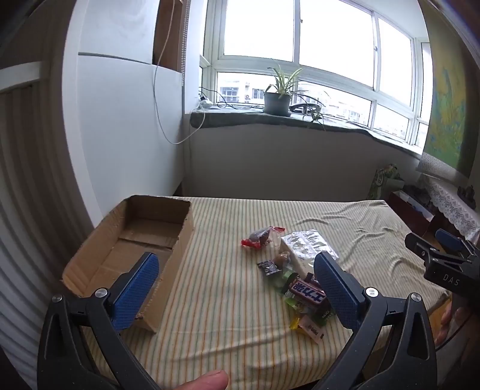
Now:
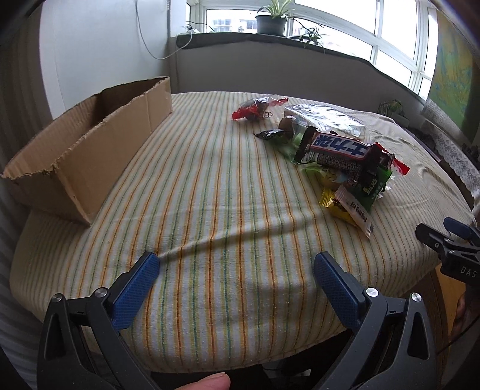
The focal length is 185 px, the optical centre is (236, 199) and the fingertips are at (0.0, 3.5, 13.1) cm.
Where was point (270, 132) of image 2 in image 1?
[268, 267]
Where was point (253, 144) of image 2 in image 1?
[255, 277]
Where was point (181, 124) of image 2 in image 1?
[203, 248]
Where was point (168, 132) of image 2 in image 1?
[195, 258]
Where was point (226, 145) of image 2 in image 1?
[237, 278]
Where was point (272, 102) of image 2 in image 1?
[273, 228]
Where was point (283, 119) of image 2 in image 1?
[278, 255]
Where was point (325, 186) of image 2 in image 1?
[296, 314]
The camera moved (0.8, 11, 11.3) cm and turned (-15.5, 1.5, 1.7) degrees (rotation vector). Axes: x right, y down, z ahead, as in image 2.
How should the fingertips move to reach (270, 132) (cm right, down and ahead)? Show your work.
In image 1: (268, 267)
Lens distortion: too large to triangulate
Depth by eye ≈ 20.3 cm
Right of the camera ≈ 3.9 cm
Down from the camera ≈ -7.8 cm
Offset = (right, down, depth) - fingertips = (3.9, -7.8, 20.3) - (0.0, 3.5, 13.1) = (3.9, -11.3, 7.2) cm
Would the fingertips close on that exact spot? no
